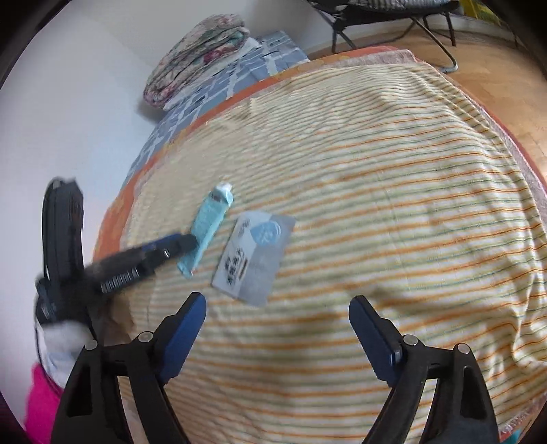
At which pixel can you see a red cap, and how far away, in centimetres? No red cap in view, so I can't say.
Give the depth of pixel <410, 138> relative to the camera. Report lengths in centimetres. roughly 15 cm
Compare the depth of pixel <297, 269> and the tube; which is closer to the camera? pixel <297, 269>
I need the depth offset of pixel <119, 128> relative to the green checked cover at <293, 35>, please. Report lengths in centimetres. No green checked cover in view, so I can't say.
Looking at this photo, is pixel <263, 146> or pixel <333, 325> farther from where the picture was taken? pixel <263, 146>
